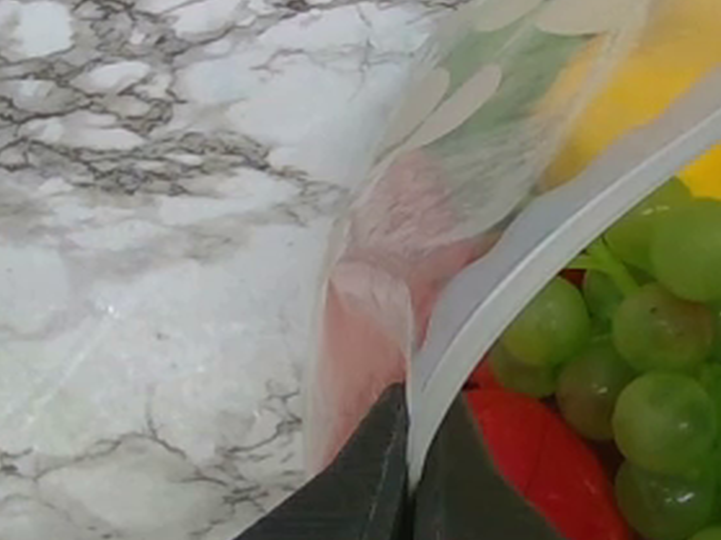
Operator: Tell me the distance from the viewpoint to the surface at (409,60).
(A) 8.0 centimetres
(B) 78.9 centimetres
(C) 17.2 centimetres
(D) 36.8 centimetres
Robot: (D)
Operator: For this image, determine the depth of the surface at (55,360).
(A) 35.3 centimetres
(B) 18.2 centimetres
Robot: (A)
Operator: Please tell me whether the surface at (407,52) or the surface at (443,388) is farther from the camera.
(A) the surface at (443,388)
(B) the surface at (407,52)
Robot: (B)
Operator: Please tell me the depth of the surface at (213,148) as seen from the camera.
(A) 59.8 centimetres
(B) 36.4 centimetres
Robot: (B)
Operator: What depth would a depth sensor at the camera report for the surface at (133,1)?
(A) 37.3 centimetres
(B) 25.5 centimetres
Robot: (A)
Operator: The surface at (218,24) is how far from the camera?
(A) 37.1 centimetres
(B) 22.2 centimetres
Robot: (A)
